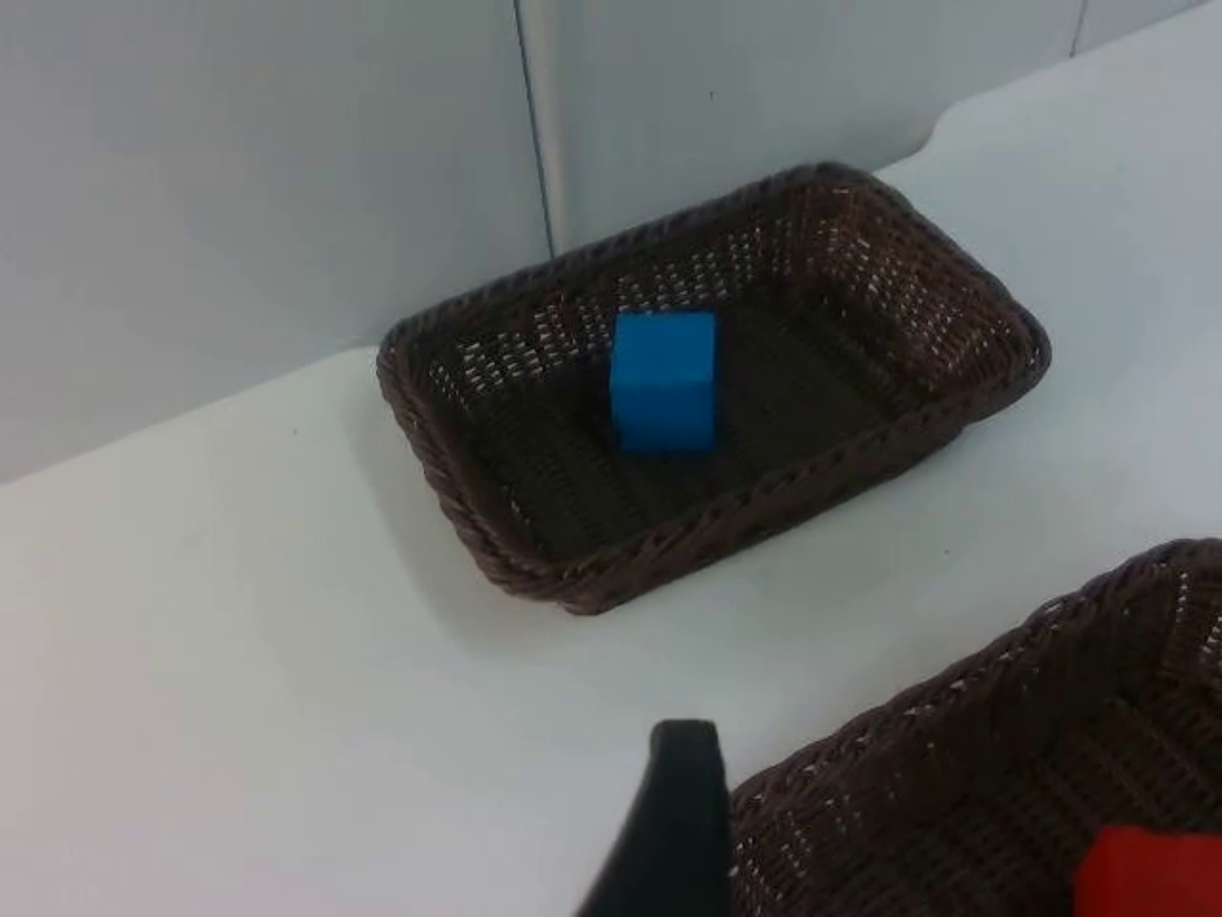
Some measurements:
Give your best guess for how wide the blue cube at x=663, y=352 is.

Best guess: 4.9cm.

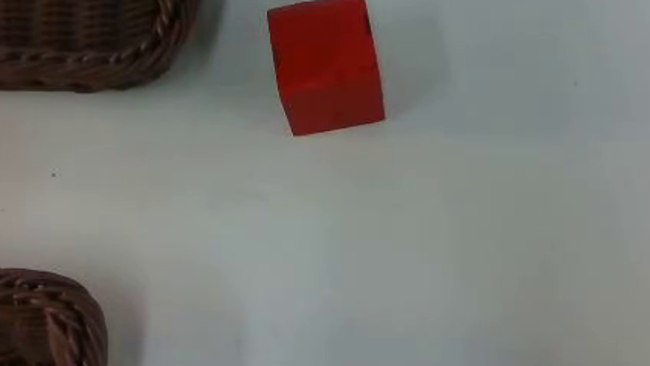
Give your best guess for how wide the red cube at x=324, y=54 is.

Best guess: 4.8cm.

